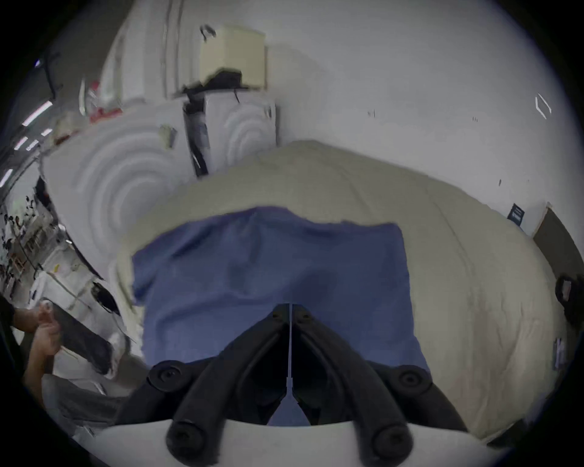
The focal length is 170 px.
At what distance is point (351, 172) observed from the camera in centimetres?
58.7

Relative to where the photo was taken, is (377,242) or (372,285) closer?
(372,285)

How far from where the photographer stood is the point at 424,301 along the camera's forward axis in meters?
0.215

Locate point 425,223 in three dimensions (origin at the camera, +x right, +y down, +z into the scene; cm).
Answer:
(35.1, -2.8, 36.7)

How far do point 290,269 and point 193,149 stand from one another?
709 millimetres

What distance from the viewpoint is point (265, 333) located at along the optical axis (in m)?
0.075

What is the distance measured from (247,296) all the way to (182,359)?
13.0cm

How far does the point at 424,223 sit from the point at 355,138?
78.0 centimetres

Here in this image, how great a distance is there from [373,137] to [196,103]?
3.104ft

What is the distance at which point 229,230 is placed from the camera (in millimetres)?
316

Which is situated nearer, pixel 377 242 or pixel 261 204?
pixel 377 242

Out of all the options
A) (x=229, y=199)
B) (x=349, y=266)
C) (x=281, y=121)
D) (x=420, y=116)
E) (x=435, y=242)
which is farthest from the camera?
(x=281, y=121)

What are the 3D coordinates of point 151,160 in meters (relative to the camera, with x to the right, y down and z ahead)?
(-0.465, -0.244, 0.412)

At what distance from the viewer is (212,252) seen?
0.278 m

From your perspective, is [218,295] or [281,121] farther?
[281,121]

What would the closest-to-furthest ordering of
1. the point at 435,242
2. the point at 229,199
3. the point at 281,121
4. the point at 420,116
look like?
the point at 435,242, the point at 229,199, the point at 420,116, the point at 281,121

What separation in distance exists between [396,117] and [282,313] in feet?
3.626

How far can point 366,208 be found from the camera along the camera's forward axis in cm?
40.5

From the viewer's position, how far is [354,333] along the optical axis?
0.189m

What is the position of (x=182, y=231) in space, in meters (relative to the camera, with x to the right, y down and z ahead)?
(-0.220, -0.006, 0.302)

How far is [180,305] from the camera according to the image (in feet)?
0.660

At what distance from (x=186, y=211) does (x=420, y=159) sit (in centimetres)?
115.5

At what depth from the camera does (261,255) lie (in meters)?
0.281
